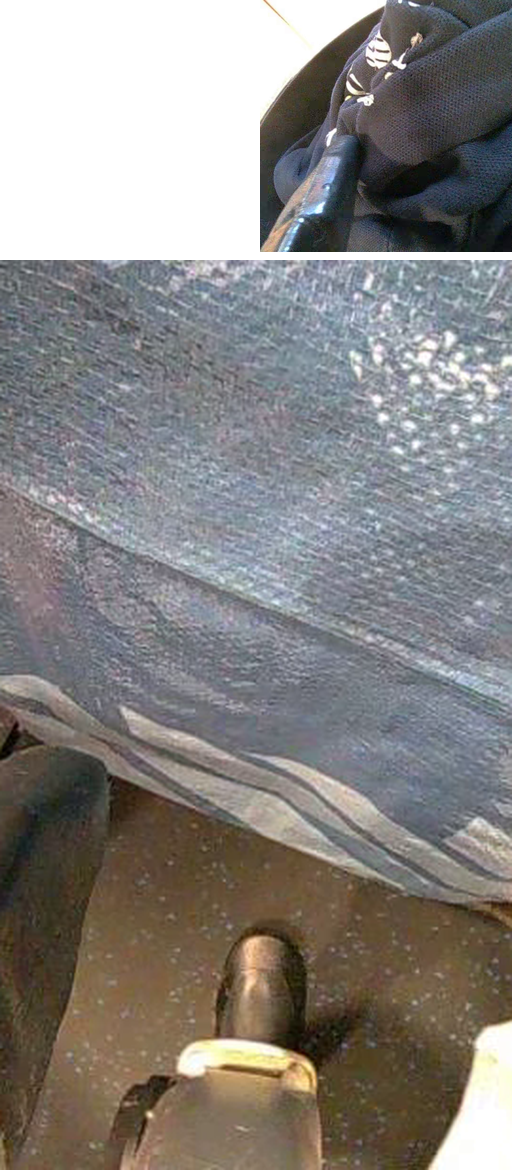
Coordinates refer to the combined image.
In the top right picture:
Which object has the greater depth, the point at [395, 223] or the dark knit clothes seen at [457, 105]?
point at [395, 223]
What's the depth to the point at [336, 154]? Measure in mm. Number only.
82
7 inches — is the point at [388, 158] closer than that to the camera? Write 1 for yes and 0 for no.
1
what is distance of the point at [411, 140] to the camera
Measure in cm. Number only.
6.9
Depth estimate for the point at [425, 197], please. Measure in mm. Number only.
70
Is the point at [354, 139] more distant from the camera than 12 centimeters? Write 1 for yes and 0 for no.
0
